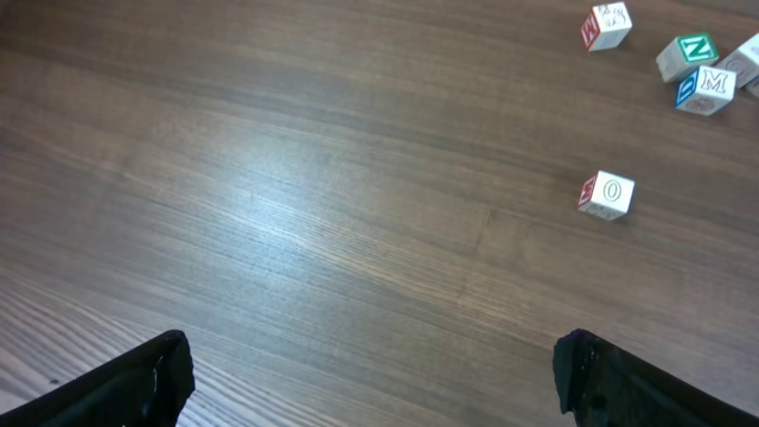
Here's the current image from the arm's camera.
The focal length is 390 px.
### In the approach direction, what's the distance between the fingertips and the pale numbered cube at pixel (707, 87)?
roughly 0.30 m

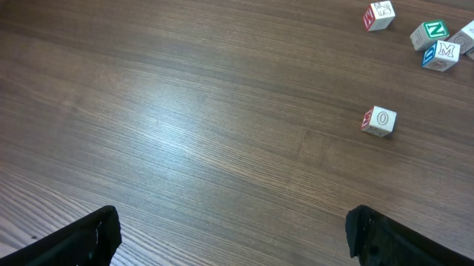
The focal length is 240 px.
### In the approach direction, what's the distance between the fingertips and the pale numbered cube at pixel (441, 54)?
roughly 0.30 m

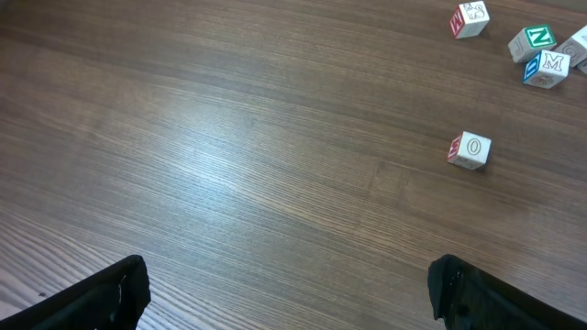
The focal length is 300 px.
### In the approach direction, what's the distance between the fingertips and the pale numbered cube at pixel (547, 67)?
roughly 0.30 m

